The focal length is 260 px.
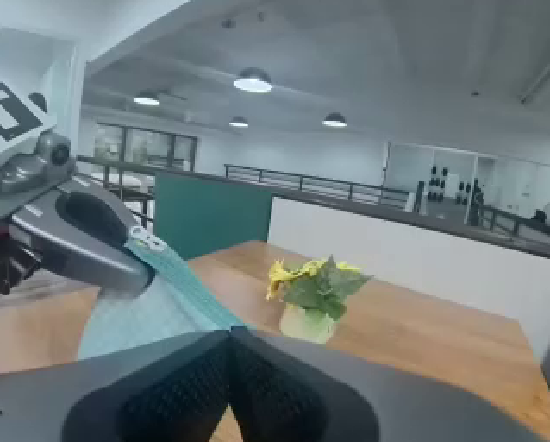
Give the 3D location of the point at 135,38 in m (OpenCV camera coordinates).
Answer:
(-1.169, -1.578, 1.725)

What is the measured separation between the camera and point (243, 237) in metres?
1.140

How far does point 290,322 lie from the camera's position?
0.524 metres

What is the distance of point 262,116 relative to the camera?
4906 mm

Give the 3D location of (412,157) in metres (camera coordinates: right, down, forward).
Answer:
(3.036, -1.311, 5.387)

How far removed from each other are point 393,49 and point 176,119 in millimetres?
3891

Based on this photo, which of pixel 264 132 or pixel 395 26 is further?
pixel 264 132

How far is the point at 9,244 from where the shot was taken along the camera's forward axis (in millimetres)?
94

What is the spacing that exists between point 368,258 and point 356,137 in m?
4.991

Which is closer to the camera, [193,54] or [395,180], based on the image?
[193,54]

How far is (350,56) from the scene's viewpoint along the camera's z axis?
354.1 cm

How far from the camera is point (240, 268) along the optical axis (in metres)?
0.829

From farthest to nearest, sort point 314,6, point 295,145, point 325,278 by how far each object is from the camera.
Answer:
point 295,145 > point 314,6 > point 325,278

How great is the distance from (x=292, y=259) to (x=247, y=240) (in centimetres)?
25.7

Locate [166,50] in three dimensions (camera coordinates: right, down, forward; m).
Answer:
(-1.582, -2.574, 3.219)

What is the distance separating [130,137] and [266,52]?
109.28 inches

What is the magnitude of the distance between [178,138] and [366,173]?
12.802 ft

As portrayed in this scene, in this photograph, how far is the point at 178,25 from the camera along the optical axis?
62.11 inches

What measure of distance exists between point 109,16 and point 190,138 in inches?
113.11

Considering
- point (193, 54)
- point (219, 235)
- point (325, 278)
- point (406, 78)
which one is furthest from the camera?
point (406, 78)

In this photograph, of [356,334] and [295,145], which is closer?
[356,334]

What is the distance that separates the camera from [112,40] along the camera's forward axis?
6.009 feet

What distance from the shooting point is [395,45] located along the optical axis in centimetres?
323.2
